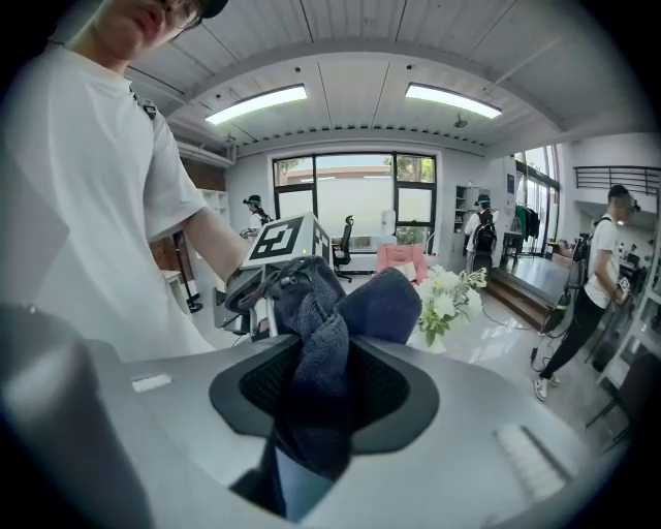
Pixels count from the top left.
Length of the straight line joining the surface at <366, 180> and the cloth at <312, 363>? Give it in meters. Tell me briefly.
Approximately 3.47 meters.
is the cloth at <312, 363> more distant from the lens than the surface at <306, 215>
No
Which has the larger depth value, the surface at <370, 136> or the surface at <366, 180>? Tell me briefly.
Probably the surface at <366, 180>.
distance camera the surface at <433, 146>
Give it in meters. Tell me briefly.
Somewhere near 2.37 meters.
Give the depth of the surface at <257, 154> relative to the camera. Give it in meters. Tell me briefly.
2.88 meters from the camera.
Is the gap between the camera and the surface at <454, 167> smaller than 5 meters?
Yes
